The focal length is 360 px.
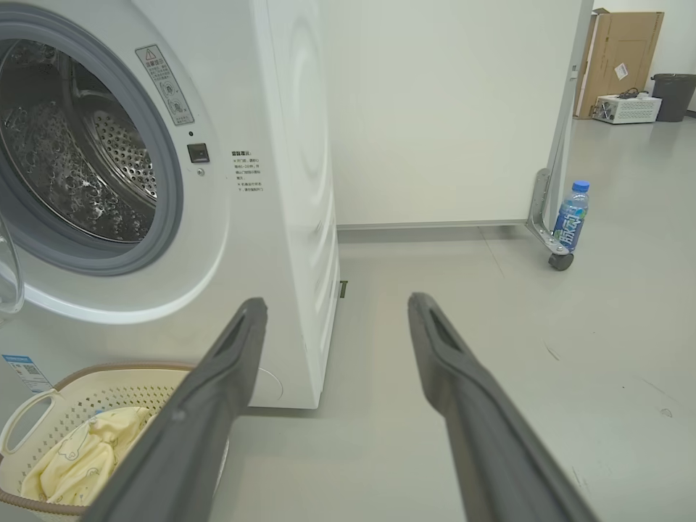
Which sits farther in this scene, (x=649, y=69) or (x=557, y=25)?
(x=649, y=69)

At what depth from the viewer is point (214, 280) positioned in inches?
18.65

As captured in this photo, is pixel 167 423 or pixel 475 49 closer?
pixel 167 423

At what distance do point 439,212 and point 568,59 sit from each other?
1.575 ft

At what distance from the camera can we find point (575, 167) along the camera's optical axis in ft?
5.50

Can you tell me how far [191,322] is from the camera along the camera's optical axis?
519 millimetres

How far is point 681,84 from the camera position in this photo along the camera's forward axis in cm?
229.9

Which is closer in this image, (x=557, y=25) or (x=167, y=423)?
(x=167, y=423)

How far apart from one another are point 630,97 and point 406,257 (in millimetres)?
2369

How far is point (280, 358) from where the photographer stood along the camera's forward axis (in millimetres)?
542

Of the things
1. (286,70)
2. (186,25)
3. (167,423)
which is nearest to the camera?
(167,423)

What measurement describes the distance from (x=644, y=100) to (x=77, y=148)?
3097 mm

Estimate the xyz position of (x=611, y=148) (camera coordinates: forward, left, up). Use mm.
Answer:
(1879, -1374, 585)

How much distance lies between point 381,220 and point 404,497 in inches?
29.06

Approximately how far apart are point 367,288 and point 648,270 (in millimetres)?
724

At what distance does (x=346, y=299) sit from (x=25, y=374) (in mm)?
660

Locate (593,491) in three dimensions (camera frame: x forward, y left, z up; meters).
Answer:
(0.494, -0.339, -0.319)

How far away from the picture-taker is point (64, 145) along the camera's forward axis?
55.1 centimetres

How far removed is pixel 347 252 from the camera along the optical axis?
3.665 feet

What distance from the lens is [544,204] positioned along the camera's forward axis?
1.05 m

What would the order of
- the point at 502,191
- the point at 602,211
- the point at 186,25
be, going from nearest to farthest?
the point at 186,25
the point at 502,191
the point at 602,211

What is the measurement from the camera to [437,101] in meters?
0.92

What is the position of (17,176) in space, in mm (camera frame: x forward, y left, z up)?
(481, 467, 119)
